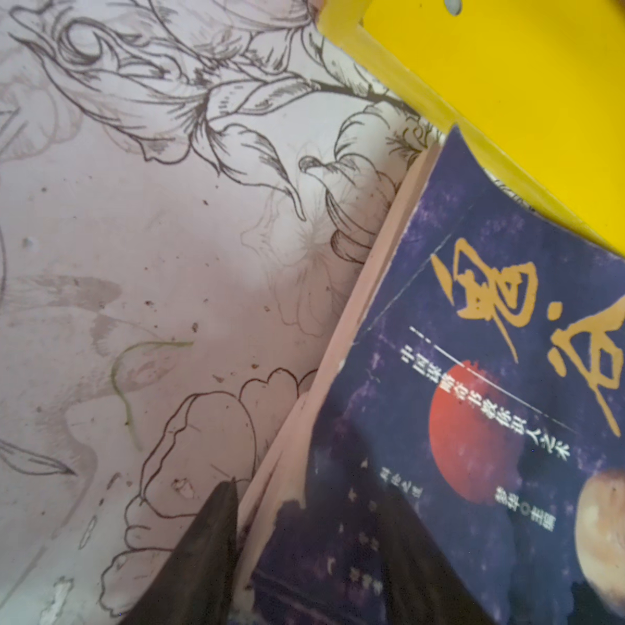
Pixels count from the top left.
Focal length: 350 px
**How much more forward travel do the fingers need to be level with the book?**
~24 millimetres

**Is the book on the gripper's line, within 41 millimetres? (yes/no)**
no

